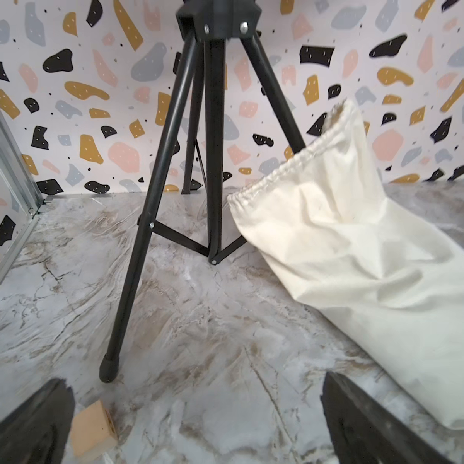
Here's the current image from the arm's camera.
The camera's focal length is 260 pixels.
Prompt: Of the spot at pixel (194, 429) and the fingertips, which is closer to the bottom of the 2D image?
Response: the spot at pixel (194, 429)

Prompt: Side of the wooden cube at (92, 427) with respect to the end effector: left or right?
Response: left

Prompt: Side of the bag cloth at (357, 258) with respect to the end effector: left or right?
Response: right

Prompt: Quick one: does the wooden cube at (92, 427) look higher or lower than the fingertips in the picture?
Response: lower

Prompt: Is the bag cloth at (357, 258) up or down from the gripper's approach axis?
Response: down

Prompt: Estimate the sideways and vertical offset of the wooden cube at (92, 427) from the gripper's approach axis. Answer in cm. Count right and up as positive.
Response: (-8.6, -13.5)

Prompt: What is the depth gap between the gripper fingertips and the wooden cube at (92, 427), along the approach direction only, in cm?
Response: 6.3

